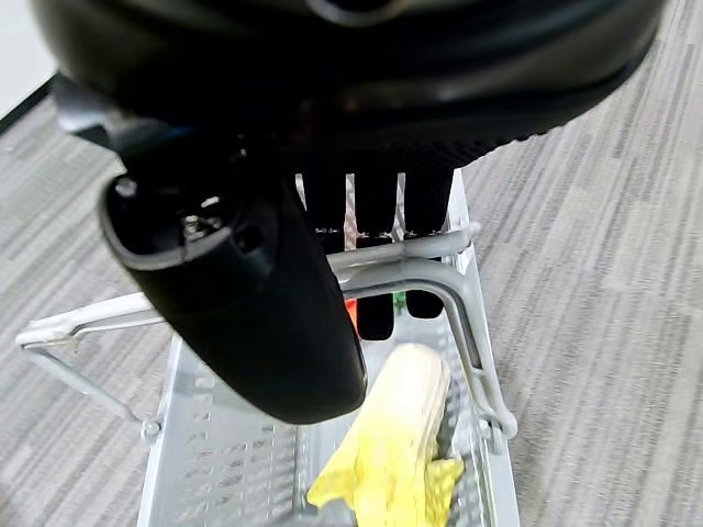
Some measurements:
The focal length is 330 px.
| lens-to-surface at (668, 301) distance | 55.1 centimeters |
| the surface at (640, 227) ↔ the surface at (81, 469) distance | 118.6 centimeters |
| distance camera to the surface at (203, 474) | 28.9 centimeters |
